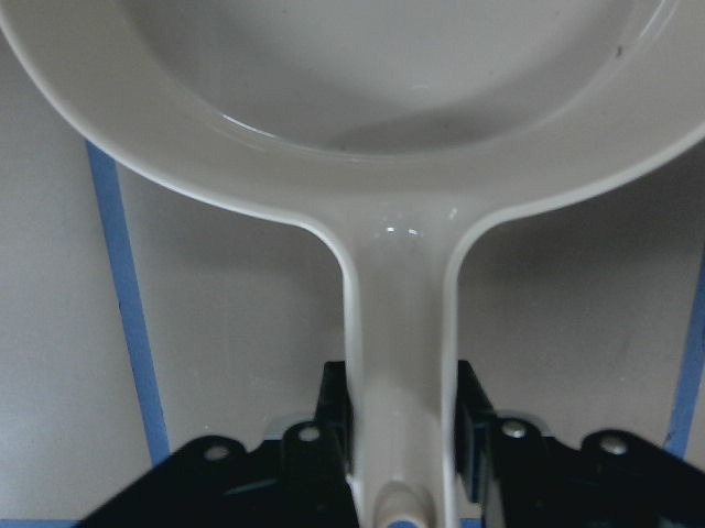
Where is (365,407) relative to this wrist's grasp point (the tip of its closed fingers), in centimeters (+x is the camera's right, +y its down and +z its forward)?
(-1.0, 0.3, -1.0)

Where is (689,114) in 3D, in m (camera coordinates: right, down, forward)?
(0.084, -0.038, 0.132)

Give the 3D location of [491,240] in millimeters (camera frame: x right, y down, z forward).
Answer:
(52, -9, 204)

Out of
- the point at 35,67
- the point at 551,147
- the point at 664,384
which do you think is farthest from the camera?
the point at 664,384

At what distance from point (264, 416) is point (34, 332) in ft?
0.344

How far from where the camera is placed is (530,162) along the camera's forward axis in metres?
0.166

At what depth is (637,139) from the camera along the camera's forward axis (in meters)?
0.141

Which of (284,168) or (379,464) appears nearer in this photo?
(379,464)

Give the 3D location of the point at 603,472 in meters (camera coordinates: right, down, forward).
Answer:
(0.047, 0.041, 0.100)

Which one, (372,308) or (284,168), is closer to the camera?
(372,308)

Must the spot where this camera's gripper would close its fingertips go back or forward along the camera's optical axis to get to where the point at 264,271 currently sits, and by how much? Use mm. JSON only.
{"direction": "forward", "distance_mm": 50}

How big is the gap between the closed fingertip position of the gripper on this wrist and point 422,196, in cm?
6.0

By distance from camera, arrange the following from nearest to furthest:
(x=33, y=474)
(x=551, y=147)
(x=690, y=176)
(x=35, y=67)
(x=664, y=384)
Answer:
1. (x=35, y=67)
2. (x=551, y=147)
3. (x=690, y=176)
4. (x=664, y=384)
5. (x=33, y=474)

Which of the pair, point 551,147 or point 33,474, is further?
point 33,474

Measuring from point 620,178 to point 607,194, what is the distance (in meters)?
0.073

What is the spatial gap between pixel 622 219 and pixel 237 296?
15.7cm

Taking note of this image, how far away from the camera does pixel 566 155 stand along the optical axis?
6.19 inches

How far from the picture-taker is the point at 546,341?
0.218 meters

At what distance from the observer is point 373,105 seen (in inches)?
7.27

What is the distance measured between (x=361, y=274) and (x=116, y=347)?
0.131 meters

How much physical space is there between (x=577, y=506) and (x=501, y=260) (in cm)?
13.7

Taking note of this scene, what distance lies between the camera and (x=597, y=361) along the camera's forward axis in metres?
0.221

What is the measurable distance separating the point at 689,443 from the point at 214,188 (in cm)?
23.5

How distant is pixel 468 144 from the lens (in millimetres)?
190

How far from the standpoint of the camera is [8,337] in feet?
0.723

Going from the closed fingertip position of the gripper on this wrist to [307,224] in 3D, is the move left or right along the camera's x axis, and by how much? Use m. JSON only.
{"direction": "left", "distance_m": 0.026}

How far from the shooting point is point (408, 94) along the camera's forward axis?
18.3 centimetres
